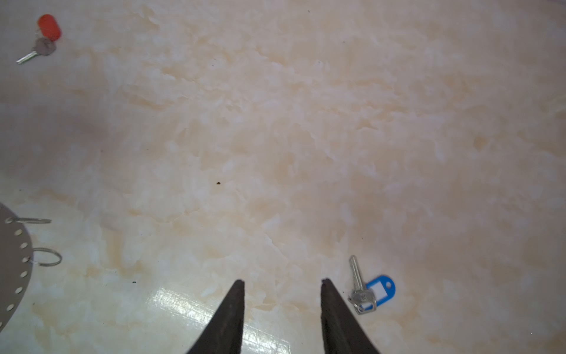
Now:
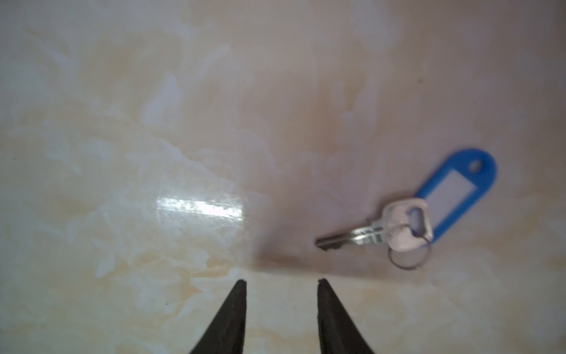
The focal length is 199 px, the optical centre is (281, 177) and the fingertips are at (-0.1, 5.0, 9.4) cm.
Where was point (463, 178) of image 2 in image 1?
[383, 288]
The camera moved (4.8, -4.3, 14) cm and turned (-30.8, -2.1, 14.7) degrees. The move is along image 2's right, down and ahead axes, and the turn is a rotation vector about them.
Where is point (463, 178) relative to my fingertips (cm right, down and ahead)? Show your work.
Same point in image 1: (383, 288)
Lens distortion: small
Without the rotation = (383, 288) rotated by (30.8, 2.1, -14.7) degrees = (391, 146)
Disparity in x = 391 − 463 = -72 px
Pixels from centre = 391 − 281 = 110 px
Depth = (focal length × move right − pixels from centre × move ahead) / disparity = (199 × 4.8 − 110 × 14) / (-72) = (955.2 − 1540) / (-72) = -584.8 / (-72) = 8.1 cm
Right of the camera = (x − centre x) × depth / focal length = (463 − 281) × 8.1 / 199 = 7.4 cm
Down from the camera = (y − centre y) × depth / focal length = (178 − 177) × 8.1 / 199 = 0.0 cm
From the fingertips = (right, down, depth) − fingertips = (7.4, 0.0, 8.1) − (-0.1, 5.0, 9.4) = (7.5, -5.0, -1.3) cm
Between the fingers? no
